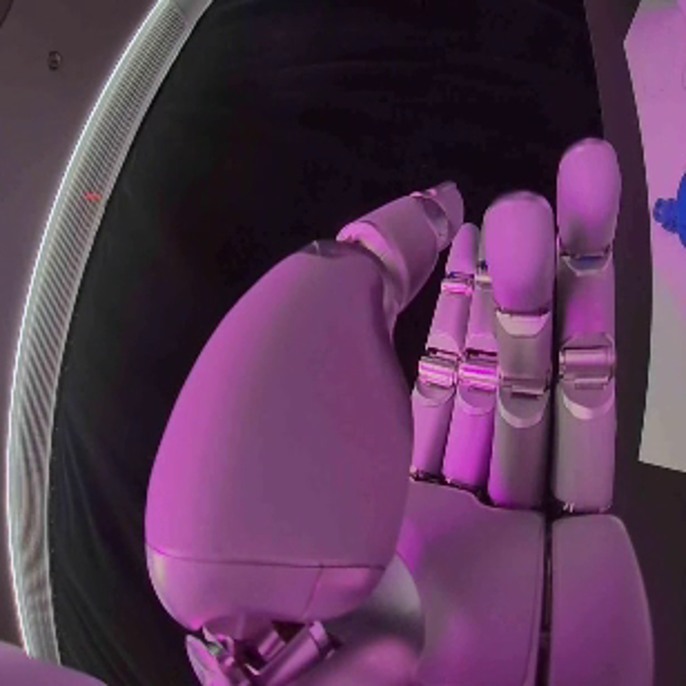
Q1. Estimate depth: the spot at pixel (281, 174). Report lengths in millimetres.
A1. 710 millimetres.

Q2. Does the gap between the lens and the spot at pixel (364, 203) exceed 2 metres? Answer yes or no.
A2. No.

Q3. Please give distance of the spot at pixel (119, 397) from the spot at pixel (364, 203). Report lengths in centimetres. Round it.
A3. 88 centimetres.

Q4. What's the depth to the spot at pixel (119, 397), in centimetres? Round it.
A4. 83 centimetres.

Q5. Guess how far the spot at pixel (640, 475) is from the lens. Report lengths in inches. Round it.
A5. 6 inches.

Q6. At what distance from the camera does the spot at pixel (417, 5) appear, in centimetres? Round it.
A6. 61 centimetres.

